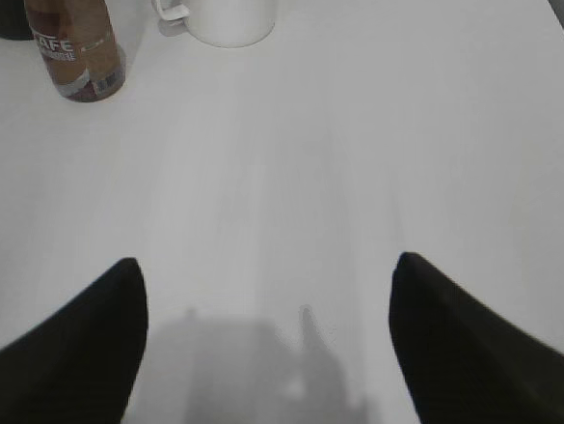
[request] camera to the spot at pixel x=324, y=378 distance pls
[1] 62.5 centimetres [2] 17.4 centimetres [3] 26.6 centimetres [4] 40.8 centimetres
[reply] 3
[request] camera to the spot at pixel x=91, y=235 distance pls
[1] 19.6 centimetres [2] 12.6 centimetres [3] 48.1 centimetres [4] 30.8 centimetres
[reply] 4
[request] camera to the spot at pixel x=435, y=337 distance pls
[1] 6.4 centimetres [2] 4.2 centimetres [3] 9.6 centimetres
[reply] 3
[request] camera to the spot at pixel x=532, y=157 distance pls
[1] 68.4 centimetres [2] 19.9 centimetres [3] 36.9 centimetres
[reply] 3
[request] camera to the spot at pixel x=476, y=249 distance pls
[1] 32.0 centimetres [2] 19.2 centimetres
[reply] 1
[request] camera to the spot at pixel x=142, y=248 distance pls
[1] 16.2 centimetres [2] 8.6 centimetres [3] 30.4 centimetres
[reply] 3
